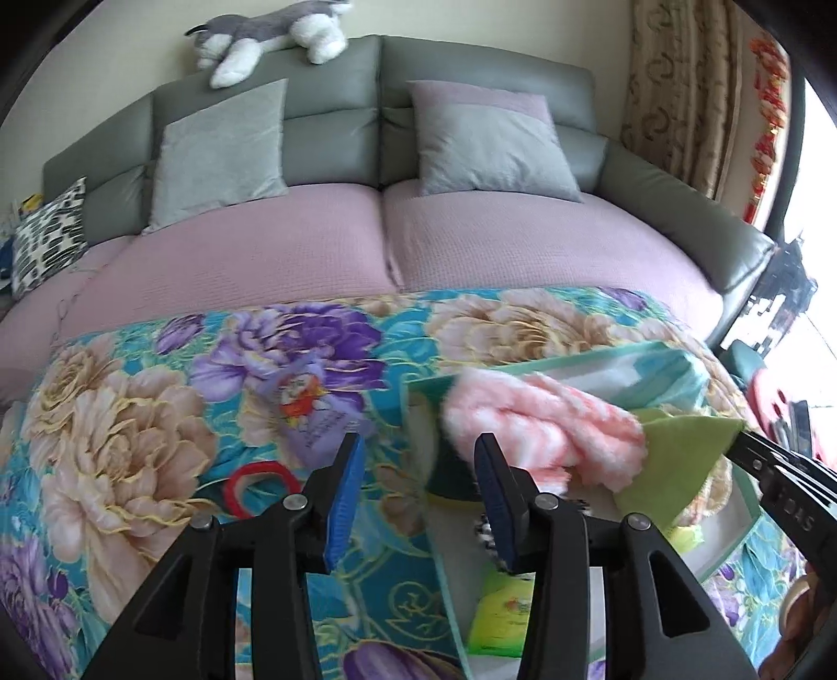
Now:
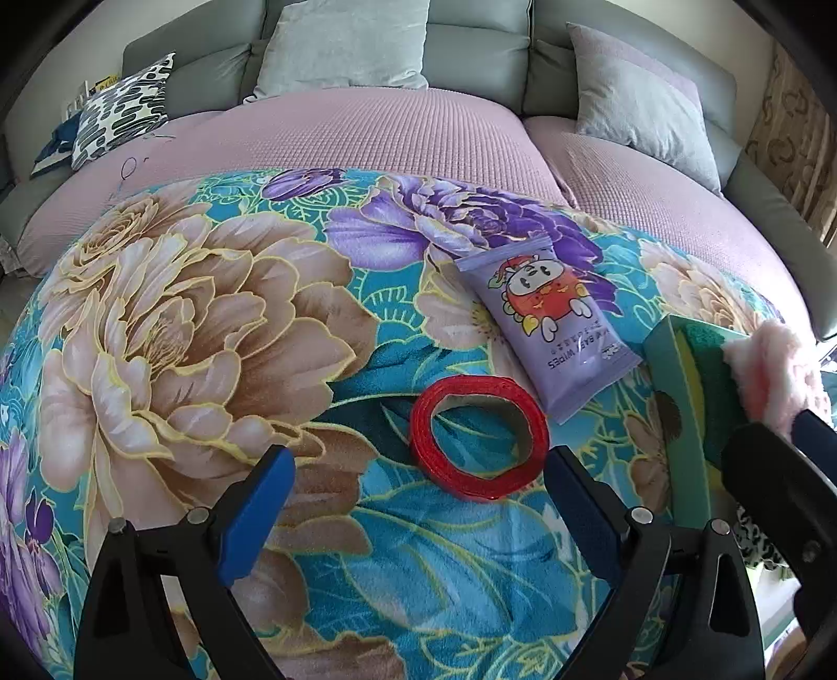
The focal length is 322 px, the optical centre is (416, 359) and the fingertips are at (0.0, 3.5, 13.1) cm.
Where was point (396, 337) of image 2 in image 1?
[228, 444]
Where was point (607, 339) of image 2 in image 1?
[346, 419]
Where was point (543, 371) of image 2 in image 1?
[304, 450]
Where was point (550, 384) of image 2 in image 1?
[309, 457]
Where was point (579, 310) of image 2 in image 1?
[318, 406]
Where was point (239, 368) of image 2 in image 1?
[155, 475]
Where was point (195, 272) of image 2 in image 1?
[124, 416]
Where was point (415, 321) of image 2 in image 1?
[237, 432]
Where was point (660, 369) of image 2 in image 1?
[407, 427]
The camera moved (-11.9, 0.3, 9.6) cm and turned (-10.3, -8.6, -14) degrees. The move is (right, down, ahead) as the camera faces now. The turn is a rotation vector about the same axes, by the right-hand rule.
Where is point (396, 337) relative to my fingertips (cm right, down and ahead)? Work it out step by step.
In image 1: (228, 444)
Lens distortion: too large to triangulate
Estimated depth ≈ 15.9 cm
Right of the camera = (x − centre x) × depth / focal length = (396 − 416) × 15.9 / 322 = -1.0 cm
Down from the camera = (y − centre y) × depth / focal length = (337 − 359) × 15.9 / 322 = -1.1 cm
From the fingertips = (right, down, depth) − fingertips = (-1.0, -1.1, 15.9) − (0.0, 3.5, 13.1) = (-1.0, -4.6, 2.8) cm
Between the fingers? no
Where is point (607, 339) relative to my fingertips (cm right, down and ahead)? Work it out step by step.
In image 1: (346, 419)
Lens distortion: too large to triangulate
Estimated depth ≈ 14.4 cm
Right of the camera ≈ 9.8 cm
Down from the camera ≈ -1.0 cm
From the fingertips = (right, down, depth) − fingertips = (9.8, -1.0, 14.4) − (0.0, 3.5, 13.1) = (9.8, -4.5, 1.3) cm
Between the fingers? no
